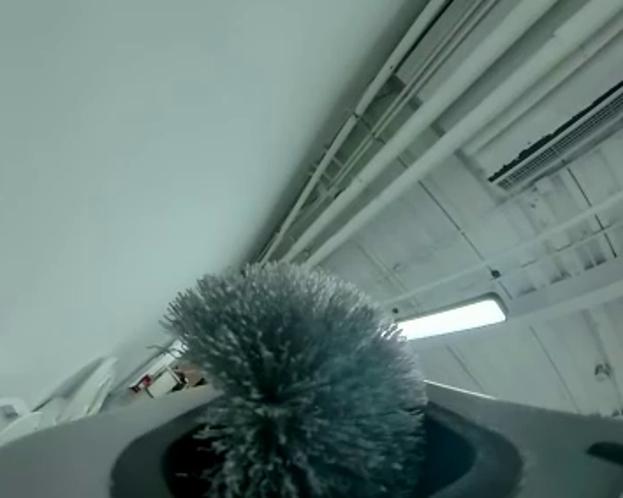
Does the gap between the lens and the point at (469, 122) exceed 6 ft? no
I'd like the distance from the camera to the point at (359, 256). 7.2 ft
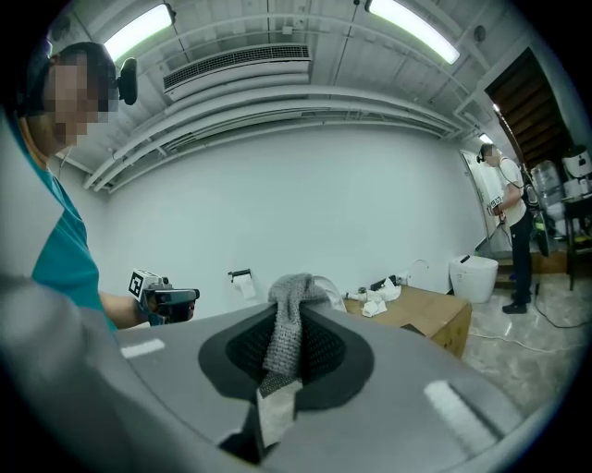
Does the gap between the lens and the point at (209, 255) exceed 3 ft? yes
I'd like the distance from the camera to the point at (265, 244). 4.0 ft
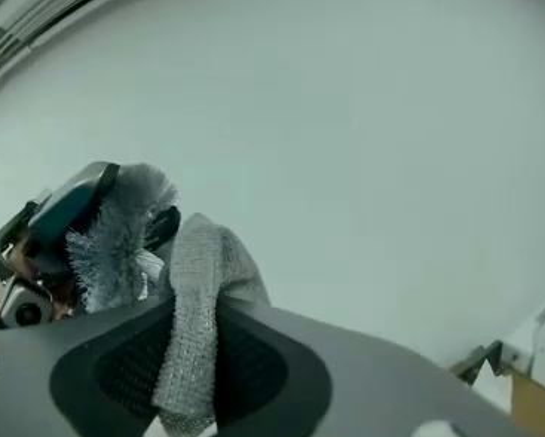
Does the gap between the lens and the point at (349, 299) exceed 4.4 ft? no
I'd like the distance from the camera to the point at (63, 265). 0.4 ft
